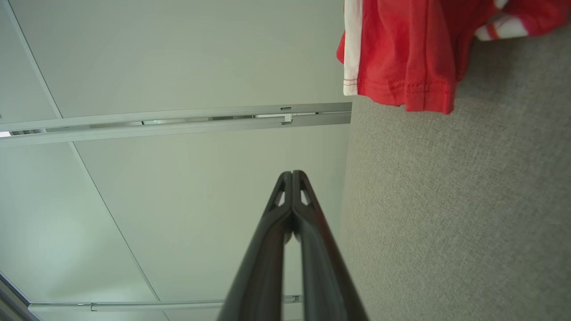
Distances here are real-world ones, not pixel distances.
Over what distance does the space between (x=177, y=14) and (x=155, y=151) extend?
1.318 feet

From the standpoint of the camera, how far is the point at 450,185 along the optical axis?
17.0cm

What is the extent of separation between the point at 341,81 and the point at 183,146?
0.53m

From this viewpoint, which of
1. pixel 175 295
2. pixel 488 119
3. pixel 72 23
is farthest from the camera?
pixel 175 295

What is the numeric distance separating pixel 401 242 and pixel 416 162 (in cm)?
9.3

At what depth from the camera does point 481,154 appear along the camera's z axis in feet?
0.47

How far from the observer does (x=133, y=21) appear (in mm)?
544

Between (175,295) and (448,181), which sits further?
(175,295)

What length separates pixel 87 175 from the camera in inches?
28.62

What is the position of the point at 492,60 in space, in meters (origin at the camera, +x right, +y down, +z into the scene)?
(0.130, -0.062, 0.132)

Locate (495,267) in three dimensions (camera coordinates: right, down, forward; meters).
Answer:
(0.136, 0.070, 0.135)

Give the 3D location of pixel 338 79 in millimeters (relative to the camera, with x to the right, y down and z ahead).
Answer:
(161, -238, 656)

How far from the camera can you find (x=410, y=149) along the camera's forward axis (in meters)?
0.22

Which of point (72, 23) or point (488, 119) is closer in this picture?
point (488, 119)

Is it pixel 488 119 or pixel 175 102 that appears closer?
pixel 488 119

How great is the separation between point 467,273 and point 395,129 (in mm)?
148

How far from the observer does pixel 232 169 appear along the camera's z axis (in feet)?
2.45

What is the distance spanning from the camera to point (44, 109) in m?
0.62

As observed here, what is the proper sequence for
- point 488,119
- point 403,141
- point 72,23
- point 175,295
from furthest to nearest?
point 175,295
point 72,23
point 403,141
point 488,119

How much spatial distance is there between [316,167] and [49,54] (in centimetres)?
84.9

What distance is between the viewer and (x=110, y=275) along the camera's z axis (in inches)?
36.56

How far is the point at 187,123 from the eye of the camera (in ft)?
2.20

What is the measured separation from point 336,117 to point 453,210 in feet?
1.84
